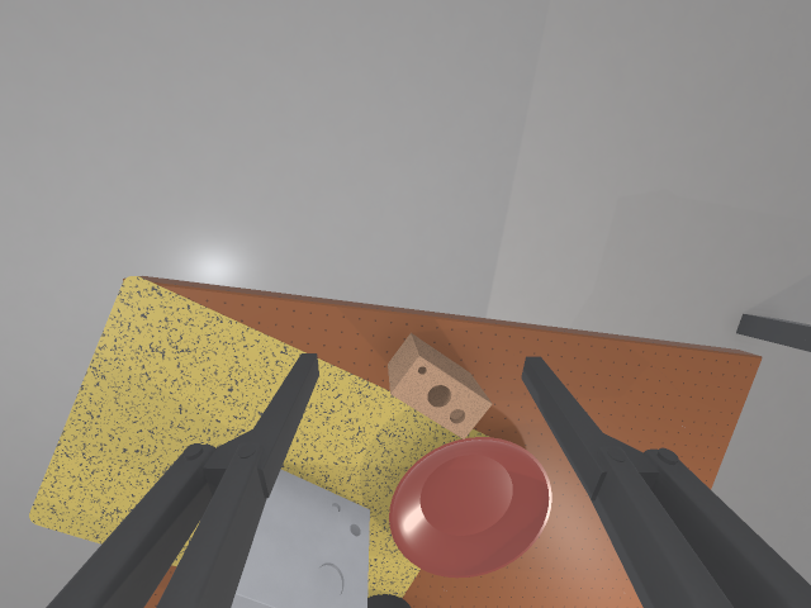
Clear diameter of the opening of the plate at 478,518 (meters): 0.193
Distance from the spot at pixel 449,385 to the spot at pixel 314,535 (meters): 0.211
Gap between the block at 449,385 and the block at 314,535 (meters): 0.170
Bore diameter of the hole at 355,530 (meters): 0.014
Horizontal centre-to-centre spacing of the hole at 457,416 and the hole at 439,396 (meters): 0.028
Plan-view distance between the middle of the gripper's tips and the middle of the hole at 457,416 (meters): 0.117
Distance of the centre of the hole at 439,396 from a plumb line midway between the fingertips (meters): 0.090
